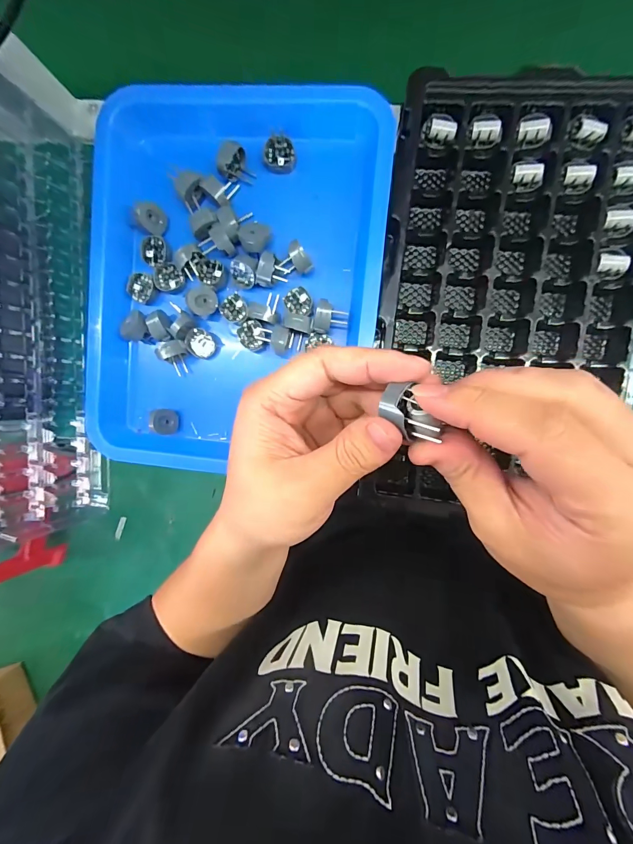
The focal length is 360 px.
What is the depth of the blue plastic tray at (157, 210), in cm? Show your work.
Opposite edges: (223, 86), (223, 473)
Actual size ≈ 36.5 cm
Size in the image = 473 - 86 = 387 px
Depth = focal length * actual size / size in the image = 360 * 36.5 / 387 = 34.0 cm
